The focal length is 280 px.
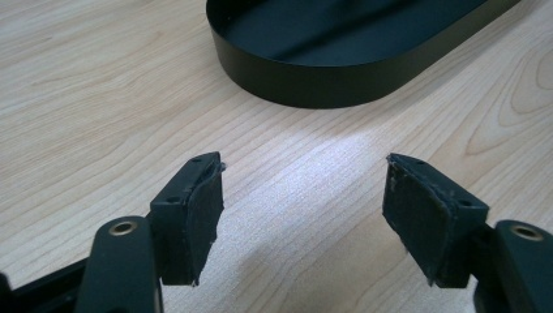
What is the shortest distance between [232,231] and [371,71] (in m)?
0.11

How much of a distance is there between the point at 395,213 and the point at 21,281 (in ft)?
0.51

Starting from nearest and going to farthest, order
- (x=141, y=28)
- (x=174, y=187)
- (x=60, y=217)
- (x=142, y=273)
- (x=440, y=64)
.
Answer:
1. (x=142, y=273)
2. (x=174, y=187)
3. (x=60, y=217)
4. (x=440, y=64)
5. (x=141, y=28)

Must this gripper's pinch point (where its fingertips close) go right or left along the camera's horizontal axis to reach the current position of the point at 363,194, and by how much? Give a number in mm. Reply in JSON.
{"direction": "right", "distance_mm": 32}

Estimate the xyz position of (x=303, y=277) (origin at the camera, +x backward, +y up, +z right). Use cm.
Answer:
(-11.6, -4.9, 1.1)

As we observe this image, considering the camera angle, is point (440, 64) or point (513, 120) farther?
point (440, 64)

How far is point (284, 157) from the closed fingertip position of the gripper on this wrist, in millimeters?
38

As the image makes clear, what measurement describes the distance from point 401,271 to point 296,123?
0.09m

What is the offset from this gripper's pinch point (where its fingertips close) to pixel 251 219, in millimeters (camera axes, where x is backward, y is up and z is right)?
(-18, -22, -21)

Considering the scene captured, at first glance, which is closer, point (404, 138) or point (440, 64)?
point (404, 138)

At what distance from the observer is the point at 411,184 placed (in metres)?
0.08

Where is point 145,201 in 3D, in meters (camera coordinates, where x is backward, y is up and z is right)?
(-0.140, -0.022, -0.065)

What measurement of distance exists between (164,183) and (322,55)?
131 millimetres

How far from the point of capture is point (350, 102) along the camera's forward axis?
0.540 feet

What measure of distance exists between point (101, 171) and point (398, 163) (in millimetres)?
148

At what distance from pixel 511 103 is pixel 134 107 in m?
0.23

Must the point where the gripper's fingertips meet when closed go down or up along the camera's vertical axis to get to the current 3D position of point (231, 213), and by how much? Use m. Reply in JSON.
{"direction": "down", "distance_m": 0.019}

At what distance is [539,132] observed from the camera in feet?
0.49

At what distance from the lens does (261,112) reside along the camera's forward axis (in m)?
0.17

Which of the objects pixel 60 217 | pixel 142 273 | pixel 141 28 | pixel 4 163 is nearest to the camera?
pixel 142 273

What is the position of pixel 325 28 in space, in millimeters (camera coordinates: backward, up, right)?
(-213, 97, 37)

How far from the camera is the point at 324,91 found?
156 mm

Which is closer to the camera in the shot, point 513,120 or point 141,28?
point 513,120

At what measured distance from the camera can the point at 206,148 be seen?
15.7cm

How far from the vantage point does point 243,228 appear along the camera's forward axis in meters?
0.13

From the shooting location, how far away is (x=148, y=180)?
0.15 meters

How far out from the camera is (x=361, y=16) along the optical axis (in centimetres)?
21.9
